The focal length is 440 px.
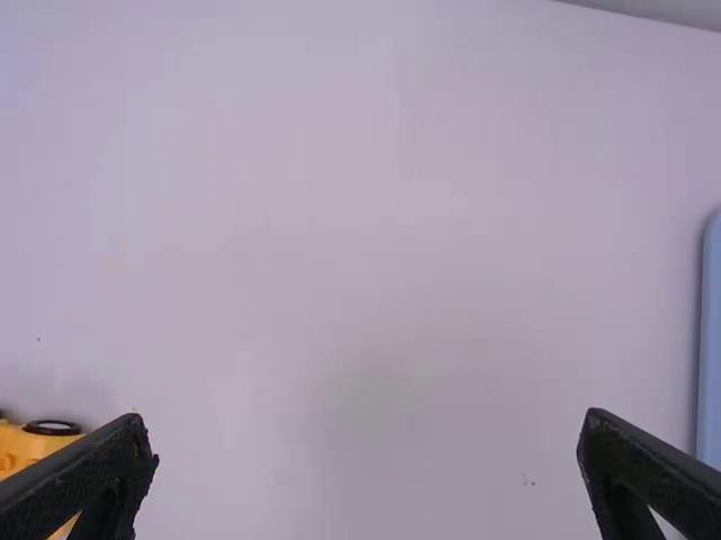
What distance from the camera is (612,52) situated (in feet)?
1.080

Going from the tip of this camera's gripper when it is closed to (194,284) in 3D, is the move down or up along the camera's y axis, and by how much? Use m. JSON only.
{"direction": "up", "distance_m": 0.029}

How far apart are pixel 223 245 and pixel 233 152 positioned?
2.60 inches

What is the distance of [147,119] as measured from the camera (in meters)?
0.303

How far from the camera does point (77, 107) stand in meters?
0.303

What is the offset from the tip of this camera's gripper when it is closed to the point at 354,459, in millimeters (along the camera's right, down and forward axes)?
(-5, 75, 167)

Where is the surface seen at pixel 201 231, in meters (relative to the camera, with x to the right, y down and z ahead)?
(-0.105, -0.029, 0.287)

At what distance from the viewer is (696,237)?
299 mm

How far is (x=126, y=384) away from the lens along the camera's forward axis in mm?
265

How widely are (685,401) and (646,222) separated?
119 mm

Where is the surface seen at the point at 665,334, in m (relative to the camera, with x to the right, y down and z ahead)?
(0.197, 0.039, 0.284)

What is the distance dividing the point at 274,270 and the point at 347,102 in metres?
0.130

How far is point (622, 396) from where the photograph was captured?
27.5 centimetres

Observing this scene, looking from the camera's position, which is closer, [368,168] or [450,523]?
[450,523]

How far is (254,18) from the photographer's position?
1.061 feet

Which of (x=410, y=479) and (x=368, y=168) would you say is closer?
(x=410, y=479)

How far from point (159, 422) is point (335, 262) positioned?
0.143 meters

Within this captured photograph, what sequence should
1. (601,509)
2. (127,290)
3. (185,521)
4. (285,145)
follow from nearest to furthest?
1. (601,509)
2. (185,521)
3. (127,290)
4. (285,145)

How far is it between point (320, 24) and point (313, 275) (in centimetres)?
19.0

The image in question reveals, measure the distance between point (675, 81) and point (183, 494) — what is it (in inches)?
17.27

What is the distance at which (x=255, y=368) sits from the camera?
0.887 feet

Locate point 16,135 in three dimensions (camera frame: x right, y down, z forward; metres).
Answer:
(-0.235, -0.095, 0.297)

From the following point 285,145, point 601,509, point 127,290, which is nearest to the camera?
point 601,509

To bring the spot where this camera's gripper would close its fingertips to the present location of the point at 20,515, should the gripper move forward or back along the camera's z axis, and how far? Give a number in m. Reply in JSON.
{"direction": "back", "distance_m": 0.033}

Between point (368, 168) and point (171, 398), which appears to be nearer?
point (171, 398)

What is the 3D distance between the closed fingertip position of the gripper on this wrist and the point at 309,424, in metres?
0.181

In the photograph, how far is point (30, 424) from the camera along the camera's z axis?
0.818 feet
